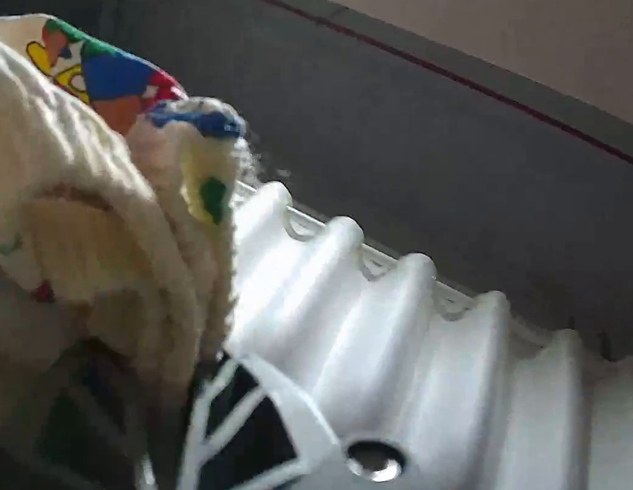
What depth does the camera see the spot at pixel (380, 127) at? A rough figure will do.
10 feet
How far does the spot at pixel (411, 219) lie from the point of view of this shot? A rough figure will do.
11 feet
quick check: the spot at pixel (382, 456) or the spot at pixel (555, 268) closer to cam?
The spot at pixel (382, 456)
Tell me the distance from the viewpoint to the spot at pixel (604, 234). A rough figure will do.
10 feet
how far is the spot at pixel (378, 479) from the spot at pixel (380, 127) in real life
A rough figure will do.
10 feet
